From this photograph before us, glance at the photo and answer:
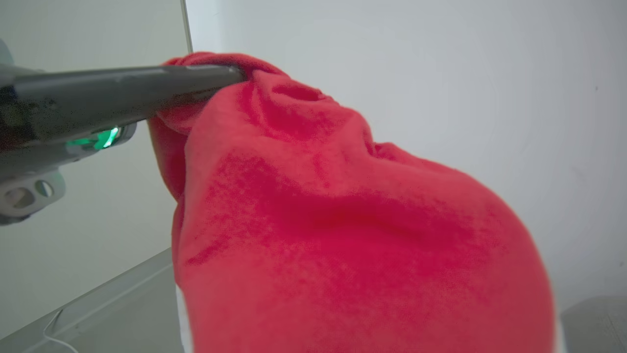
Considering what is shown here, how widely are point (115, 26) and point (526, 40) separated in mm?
907

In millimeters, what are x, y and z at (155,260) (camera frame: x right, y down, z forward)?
(-513, 207, 771)

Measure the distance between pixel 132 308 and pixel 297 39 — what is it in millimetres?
967

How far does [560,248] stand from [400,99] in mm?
497

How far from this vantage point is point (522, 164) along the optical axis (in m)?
0.496

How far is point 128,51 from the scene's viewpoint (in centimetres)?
59.8

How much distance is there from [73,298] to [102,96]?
83.5 cm

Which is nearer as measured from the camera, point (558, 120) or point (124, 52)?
point (558, 120)

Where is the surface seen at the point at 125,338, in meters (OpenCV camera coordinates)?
(-0.521, 0.395, 0.645)

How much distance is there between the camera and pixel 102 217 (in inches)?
24.82

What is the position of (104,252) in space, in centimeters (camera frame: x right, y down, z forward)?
(-58.0, 15.5, 65.0)

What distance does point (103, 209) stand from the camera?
629 millimetres

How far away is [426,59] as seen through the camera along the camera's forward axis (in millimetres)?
528

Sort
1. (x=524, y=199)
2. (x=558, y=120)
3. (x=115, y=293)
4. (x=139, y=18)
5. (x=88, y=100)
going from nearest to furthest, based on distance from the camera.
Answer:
(x=88, y=100) → (x=558, y=120) → (x=524, y=199) → (x=139, y=18) → (x=115, y=293)

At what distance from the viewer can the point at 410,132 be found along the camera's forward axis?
0.605m

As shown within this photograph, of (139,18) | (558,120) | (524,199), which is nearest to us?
(558,120)

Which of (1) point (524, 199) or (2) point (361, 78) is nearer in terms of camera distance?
(1) point (524, 199)

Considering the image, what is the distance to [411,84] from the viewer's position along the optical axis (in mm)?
564

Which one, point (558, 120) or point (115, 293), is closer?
point (558, 120)

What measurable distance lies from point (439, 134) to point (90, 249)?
945 millimetres

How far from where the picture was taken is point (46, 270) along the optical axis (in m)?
0.566

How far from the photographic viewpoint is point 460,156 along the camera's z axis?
56.0 cm

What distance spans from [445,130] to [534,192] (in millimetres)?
232
